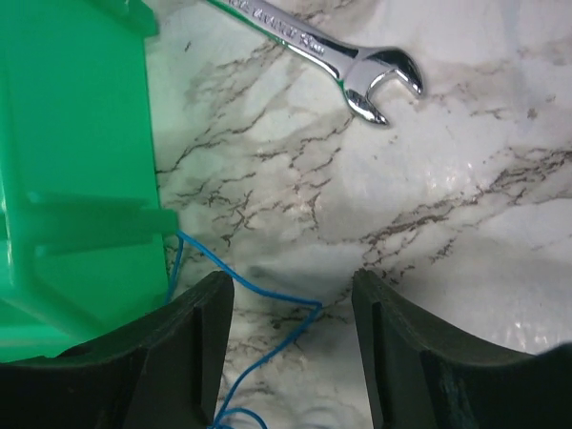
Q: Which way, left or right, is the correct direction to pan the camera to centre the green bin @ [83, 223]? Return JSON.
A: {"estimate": "left"}
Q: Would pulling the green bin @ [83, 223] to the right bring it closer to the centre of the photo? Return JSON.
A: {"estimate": "yes"}
